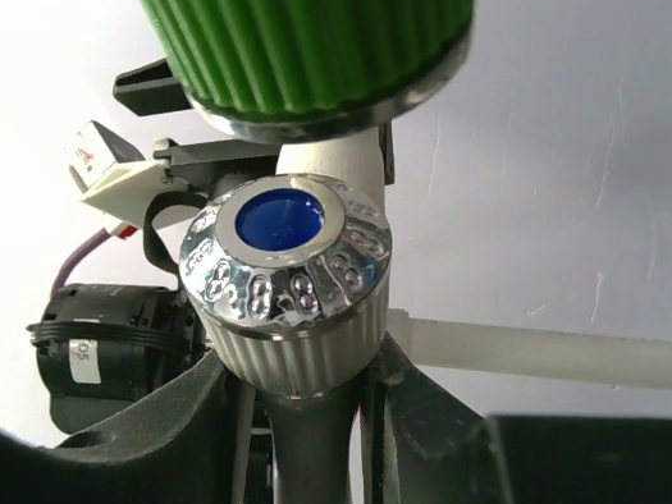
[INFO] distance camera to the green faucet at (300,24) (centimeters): 4.9
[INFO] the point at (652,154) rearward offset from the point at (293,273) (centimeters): 53.3
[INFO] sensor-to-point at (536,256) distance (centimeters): 61.3
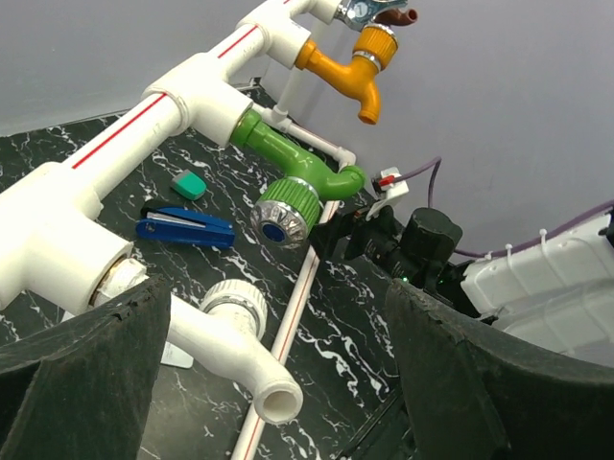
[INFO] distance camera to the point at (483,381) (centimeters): 7.8
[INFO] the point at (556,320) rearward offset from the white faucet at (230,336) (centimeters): 31.7
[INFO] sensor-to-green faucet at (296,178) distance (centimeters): 26.9
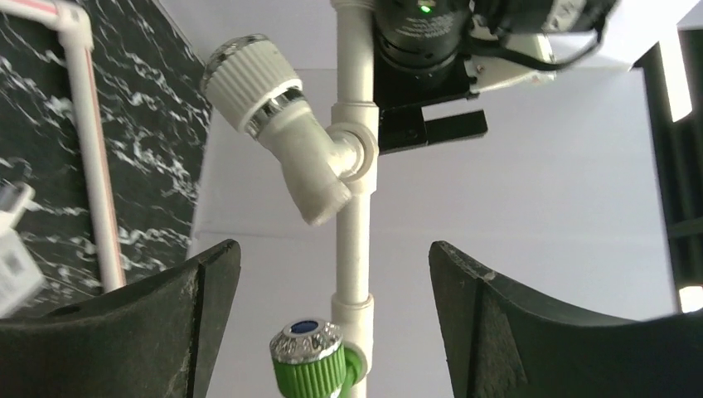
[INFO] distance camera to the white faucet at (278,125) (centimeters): 14.7
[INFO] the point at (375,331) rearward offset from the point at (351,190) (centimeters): 46.5
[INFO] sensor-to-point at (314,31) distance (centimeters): 73.5
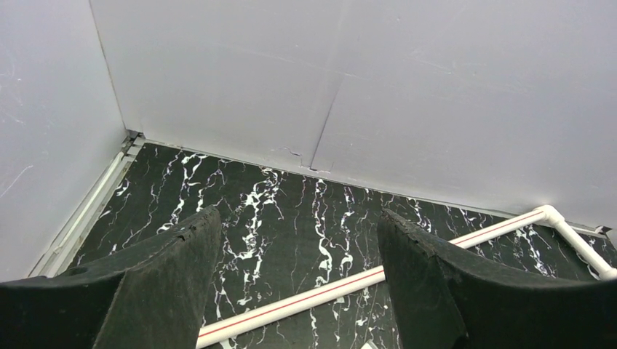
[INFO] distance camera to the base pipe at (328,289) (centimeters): 50.0
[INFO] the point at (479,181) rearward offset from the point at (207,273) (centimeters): 56.0
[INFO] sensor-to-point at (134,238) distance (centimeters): 50.9
